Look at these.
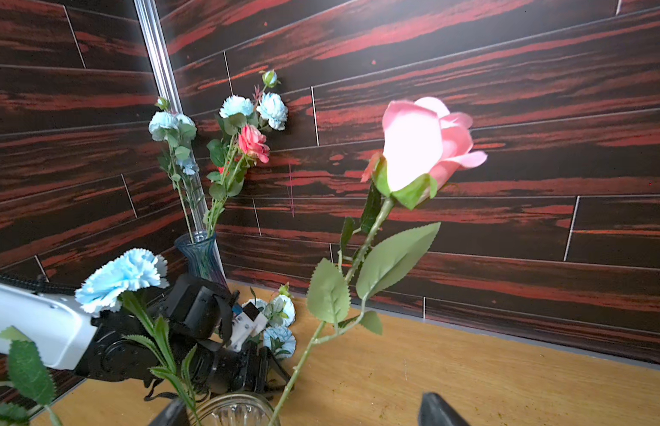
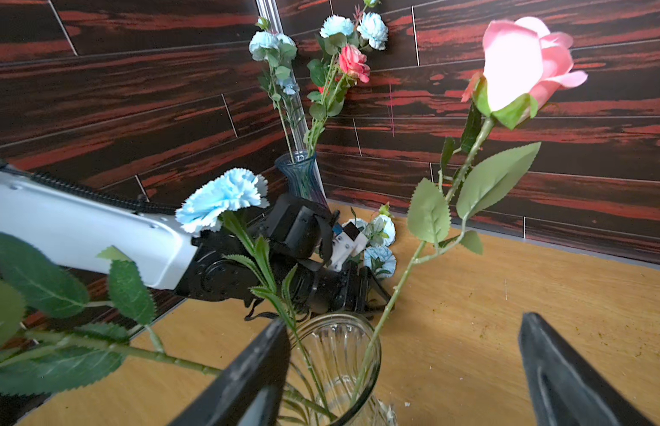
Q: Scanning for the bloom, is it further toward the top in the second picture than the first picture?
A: yes
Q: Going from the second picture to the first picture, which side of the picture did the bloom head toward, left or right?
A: left
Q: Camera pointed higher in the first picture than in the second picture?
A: yes
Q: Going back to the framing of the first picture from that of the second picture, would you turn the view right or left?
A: right
